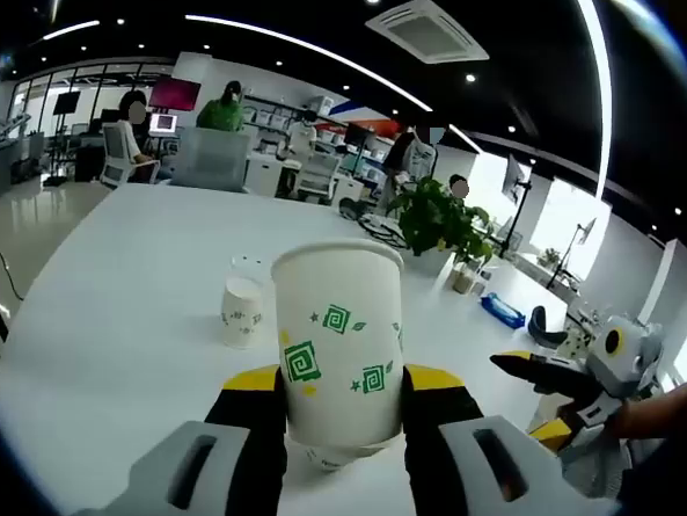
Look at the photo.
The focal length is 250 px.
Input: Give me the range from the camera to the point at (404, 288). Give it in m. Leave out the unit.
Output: 0.65
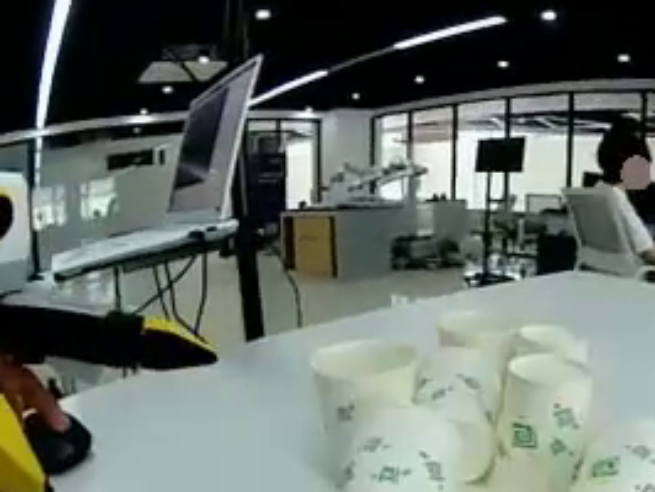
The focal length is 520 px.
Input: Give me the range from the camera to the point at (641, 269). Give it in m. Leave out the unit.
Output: 1.82
